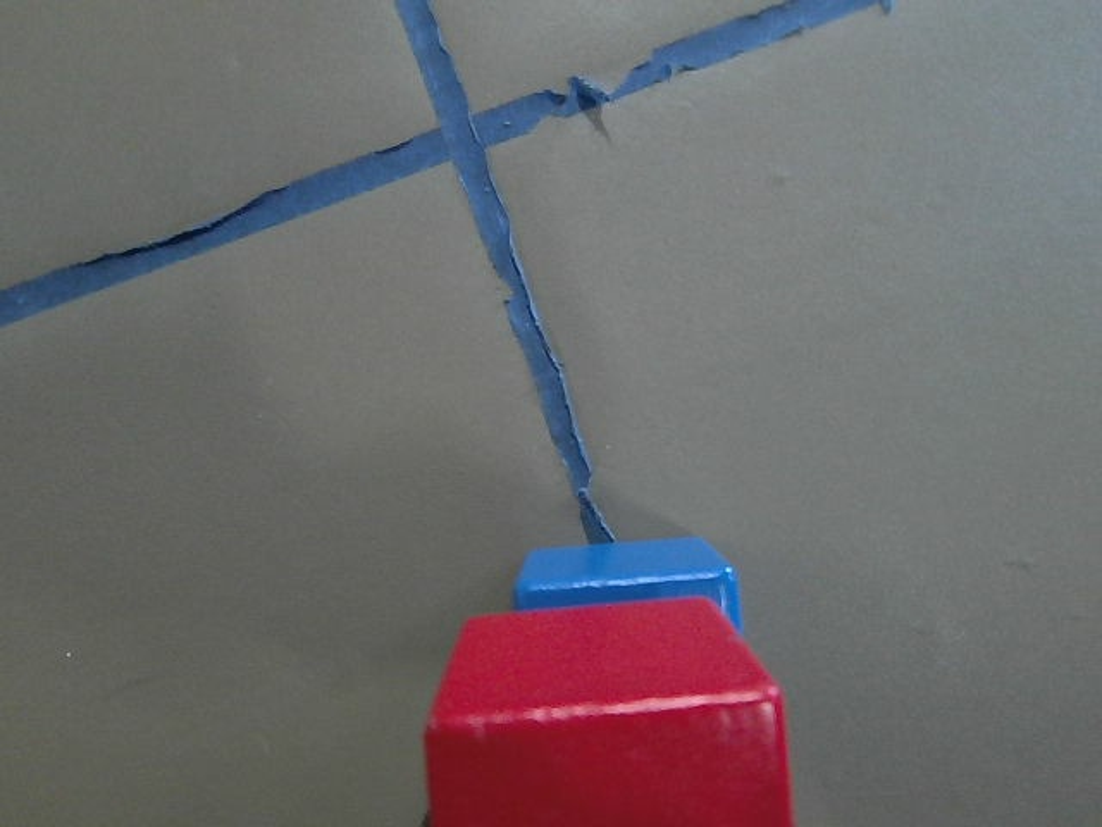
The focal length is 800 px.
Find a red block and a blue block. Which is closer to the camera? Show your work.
Red block: pixel (625, 714), depth ≈ 11.7 cm
Blue block: pixel (610, 572), depth ≈ 18.5 cm
Compare the depths: 11.7 < 18.5
Closer to the camera: red block
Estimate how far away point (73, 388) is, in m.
0.23
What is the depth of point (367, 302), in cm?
22.9
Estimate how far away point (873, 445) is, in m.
0.23
